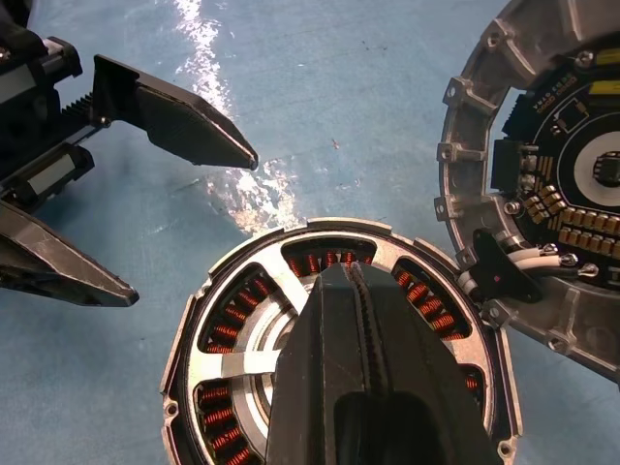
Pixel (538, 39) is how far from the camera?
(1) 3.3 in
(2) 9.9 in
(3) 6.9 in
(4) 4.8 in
1
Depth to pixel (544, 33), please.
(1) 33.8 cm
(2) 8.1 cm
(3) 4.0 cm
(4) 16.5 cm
2
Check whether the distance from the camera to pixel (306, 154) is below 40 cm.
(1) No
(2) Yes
2
